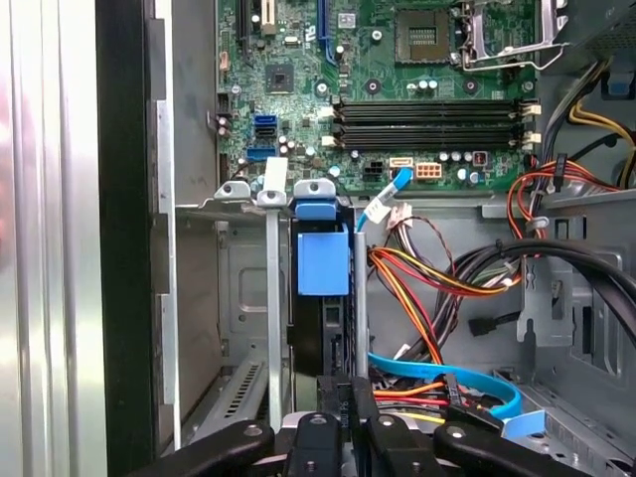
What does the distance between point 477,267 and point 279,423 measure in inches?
6.77

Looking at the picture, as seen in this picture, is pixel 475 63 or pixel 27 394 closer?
pixel 475 63

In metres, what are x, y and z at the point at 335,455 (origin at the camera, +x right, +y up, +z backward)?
(0.004, -0.050, -0.092)

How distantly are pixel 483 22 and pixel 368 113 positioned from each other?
114 mm

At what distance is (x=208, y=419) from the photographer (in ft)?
0.683

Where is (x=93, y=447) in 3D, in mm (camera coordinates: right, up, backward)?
(-190, -172, -329)

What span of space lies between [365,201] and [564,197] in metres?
0.138

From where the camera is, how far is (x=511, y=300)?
0.316 meters

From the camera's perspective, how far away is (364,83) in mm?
300

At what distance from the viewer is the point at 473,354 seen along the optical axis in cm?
32.1

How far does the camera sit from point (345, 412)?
148 mm

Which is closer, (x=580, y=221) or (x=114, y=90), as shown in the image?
(x=114, y=90)

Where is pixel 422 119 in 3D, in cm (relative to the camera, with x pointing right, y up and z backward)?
(7.9, 9.3, -29.5)

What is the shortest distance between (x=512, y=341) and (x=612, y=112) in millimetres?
198

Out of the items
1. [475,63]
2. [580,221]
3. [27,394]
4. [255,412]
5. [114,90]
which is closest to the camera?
[114,90]

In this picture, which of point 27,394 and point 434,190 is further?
point 27,394

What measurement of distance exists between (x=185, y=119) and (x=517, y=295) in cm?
27.9

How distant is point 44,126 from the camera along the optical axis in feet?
1.056

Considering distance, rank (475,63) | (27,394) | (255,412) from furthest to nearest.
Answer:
(27,394)
(475,63)
(255,412)

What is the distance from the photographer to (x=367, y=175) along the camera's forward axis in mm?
295

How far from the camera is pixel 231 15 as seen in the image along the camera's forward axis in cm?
30.0

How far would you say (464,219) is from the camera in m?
0.313

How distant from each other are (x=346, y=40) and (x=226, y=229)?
6.87 inches
